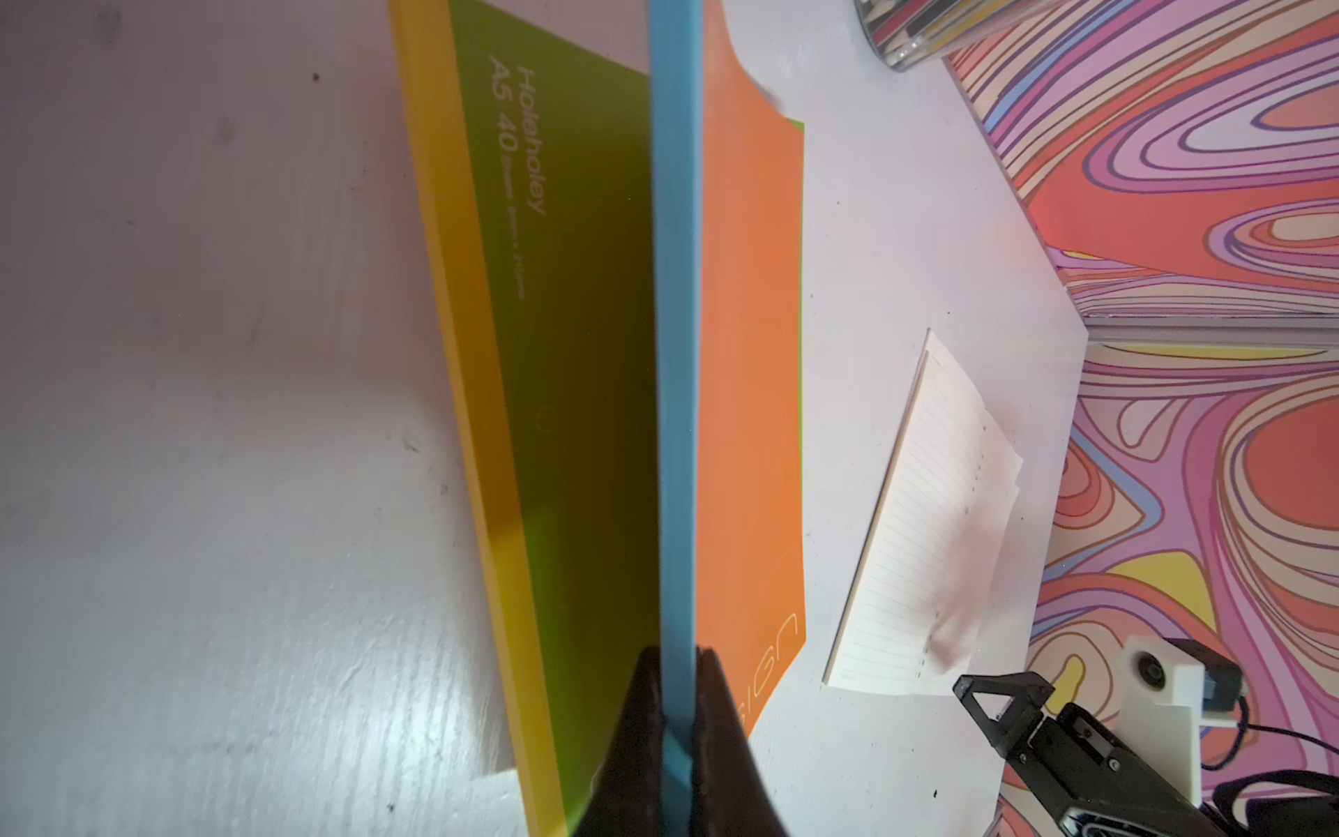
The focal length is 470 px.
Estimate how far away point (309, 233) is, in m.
0.102
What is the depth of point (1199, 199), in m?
0.425
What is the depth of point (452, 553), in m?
0.130
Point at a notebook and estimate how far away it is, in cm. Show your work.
Pixel: (904, 646)
Edges: (889, 693), (979, 395)
Size in the image = √((979 − 889)² + (693 − 395)²) = 311 px
Actual size ≈ 23.7 cm
Depth = focal length × actual size / size in the image = 470 × 23.7 / 311 = 35.8 cm
